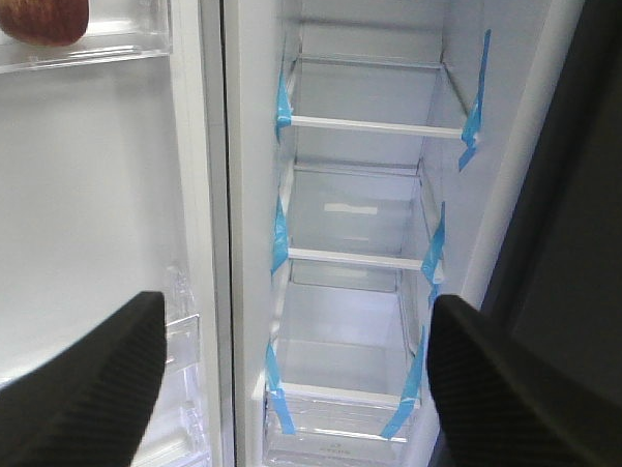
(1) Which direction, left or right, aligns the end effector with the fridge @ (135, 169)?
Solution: left
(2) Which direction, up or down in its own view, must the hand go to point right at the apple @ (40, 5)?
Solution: up
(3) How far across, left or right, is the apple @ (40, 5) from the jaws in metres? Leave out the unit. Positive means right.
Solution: -0.17
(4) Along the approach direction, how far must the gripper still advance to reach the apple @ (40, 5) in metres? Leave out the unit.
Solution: 0.27
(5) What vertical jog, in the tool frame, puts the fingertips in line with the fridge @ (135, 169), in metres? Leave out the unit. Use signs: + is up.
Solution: -0.08
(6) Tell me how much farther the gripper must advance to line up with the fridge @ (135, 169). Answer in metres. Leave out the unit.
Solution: 0.39
